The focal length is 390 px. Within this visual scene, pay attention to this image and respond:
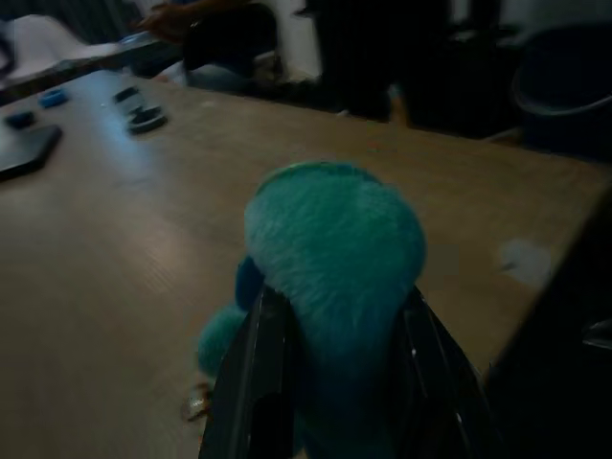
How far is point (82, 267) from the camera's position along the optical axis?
0.340 m

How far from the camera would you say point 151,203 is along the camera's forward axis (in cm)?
40.6

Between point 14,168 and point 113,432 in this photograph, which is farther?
point 14,168

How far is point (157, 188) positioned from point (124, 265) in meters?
0.122

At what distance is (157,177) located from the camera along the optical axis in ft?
1.467

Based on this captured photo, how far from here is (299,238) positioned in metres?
0.084

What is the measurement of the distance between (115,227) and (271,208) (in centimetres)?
33.9

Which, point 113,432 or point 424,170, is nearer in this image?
point 113,432

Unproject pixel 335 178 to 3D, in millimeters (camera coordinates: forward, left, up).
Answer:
(94, -7, 12)

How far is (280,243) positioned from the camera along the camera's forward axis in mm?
86

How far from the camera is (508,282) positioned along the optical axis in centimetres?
24.8

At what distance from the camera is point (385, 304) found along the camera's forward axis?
3.05 inches

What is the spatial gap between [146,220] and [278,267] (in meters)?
0.335

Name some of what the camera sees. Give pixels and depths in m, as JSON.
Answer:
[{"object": "pom-pom", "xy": [334, 258], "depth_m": 0.079}]

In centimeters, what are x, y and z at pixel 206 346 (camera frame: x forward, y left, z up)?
(12.1, 3.1, -3.6)

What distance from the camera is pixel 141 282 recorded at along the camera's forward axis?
1.030 ft

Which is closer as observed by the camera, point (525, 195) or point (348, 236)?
point (348, 236)

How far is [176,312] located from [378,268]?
0.766 feet
